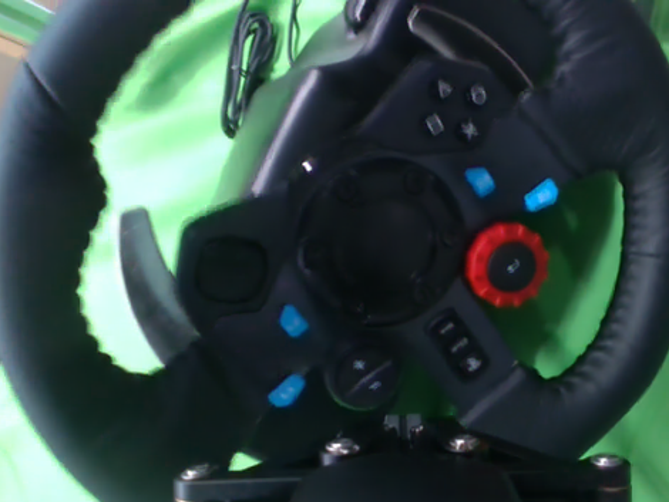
1. If every pixel's y were replaced by height minus y, which side would the red dial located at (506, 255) land on, right or left?
right
2. Is a left pan the correct fix for the red dial being off-centre?
no
